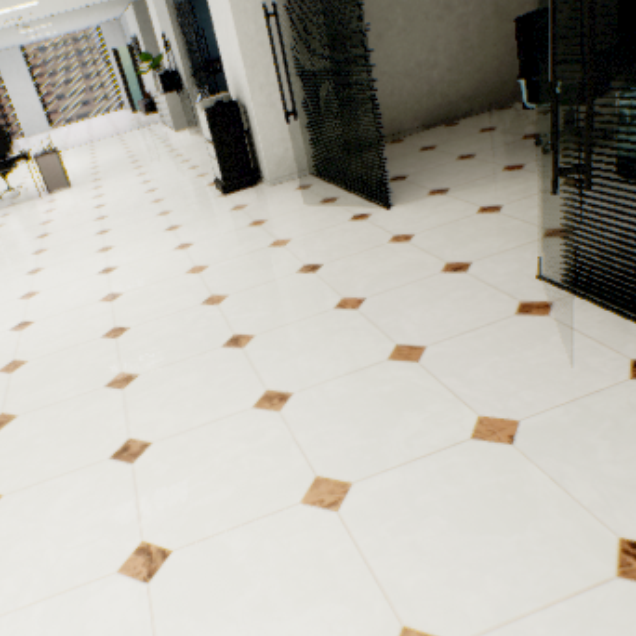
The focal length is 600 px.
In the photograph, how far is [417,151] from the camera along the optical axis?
6.95 m

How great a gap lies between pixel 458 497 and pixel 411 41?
6493 mm

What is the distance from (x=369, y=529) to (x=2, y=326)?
3.81 m

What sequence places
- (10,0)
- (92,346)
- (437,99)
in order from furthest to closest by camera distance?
(10,0) > (437,99) > (92,346)

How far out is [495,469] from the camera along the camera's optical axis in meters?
2.35

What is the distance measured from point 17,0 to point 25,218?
4.45 m

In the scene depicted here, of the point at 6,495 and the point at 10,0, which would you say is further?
the point at 10,0

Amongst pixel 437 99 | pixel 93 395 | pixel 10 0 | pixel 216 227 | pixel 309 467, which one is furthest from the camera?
pixel 10 0

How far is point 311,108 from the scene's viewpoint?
683cm

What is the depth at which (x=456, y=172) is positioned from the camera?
19.4 ft

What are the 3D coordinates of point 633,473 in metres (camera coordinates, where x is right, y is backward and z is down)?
(1.09, -2.23, 0.55)

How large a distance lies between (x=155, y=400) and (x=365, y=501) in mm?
1433

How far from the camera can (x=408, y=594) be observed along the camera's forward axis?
75.4 inches

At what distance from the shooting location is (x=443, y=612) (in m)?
1.84

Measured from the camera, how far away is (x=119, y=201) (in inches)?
314

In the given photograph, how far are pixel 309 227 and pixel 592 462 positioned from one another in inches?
137

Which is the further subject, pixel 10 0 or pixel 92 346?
pixel 10 0

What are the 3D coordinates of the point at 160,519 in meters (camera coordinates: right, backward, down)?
(-0.66, -2.37, 0.84)

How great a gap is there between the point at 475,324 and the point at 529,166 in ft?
9.37

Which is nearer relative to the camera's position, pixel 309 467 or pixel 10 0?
pixel 309 467

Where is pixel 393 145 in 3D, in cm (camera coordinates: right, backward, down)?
(86, -744, -207)

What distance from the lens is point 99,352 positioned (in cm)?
388

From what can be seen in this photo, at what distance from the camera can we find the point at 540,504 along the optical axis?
7.10 ft
